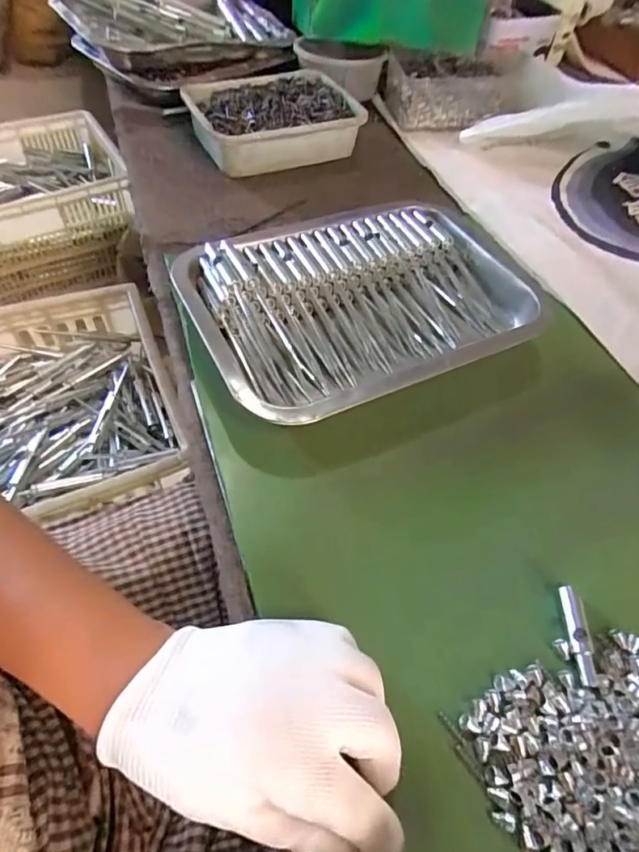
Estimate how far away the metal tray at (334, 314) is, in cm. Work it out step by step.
Endpoints: (210, 356), (493, 249)
Actual size ~ 23.7 cm
Size in the image = sqrt((493 - 210)**2 + (356 - 249)**2) = 303 px
Focal length ~ 490 px
Distance = focal length * actual size / size in the image = 490 * 23.7 / 303 = 38.3 cm
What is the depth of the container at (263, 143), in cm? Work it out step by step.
Endpoints: (194, 134), (366, 112)
Actual size ~ 19.0 cm
Size in the image = sqrt((366 - 194)**2 + (134 - 112)**2) = 173 px
Distance = focal length * actual size / size in the image = 490 * 19.0 / 173 = 53.8 cm
